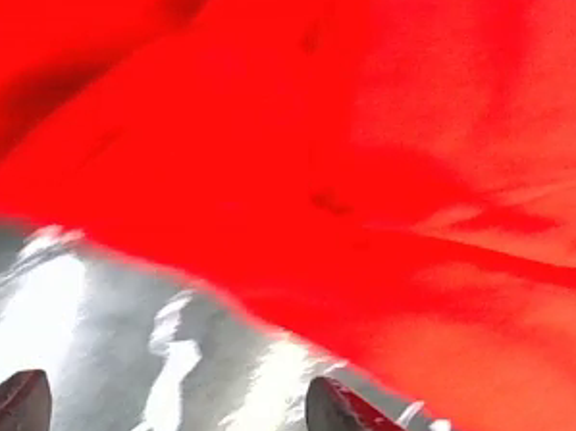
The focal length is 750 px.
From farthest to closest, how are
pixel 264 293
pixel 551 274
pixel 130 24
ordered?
pixel 551 274 → pixel 264 293 → pixel 130 24

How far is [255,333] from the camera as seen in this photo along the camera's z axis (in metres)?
0.23

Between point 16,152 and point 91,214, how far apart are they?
0.02 m

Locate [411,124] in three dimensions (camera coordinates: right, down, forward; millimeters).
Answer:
(33, -25, 219)

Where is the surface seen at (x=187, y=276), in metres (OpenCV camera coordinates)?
(-0.028, 0.017, 0.205)

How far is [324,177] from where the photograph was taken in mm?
211

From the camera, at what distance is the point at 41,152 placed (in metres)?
0.17

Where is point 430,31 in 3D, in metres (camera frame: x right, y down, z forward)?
(0.037, -0.048, 0.214)

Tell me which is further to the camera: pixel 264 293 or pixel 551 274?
pixel 551 274

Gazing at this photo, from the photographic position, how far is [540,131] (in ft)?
0.77

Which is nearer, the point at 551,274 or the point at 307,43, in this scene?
the point at 307,43

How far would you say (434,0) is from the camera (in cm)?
21.2

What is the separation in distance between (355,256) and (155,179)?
0.06 metres

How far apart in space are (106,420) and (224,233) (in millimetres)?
71

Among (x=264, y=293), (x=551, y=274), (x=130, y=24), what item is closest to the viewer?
(x=130, y=24)

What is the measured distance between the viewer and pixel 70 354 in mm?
209

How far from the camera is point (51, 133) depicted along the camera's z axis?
17.2cm

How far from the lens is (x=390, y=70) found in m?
0.21

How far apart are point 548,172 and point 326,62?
0.08 m

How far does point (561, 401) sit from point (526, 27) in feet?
0.41

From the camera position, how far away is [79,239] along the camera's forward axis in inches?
7.98

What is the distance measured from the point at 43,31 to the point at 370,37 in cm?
8.5

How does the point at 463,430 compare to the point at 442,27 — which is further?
the point at 463,430
